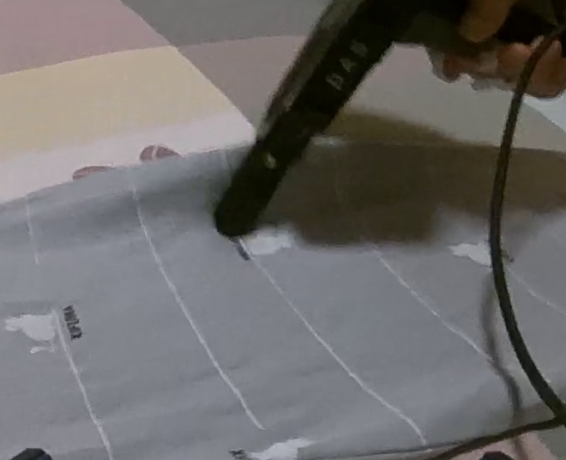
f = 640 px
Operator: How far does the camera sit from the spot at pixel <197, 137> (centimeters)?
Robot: 35.7 cm
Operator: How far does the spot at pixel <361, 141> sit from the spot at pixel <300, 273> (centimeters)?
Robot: 13.6 cm
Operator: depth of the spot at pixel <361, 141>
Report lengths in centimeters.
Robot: 37.6 cm
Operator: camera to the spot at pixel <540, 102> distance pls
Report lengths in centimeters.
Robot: 49.0 cm
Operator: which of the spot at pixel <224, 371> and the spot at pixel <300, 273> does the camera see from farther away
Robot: the spot at pixel <300, 273>
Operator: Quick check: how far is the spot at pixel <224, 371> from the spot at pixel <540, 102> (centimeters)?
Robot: 39.0 cm
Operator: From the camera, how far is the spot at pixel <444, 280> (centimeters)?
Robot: 27.3 cm
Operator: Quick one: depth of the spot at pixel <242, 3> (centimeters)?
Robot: 59.4 cm
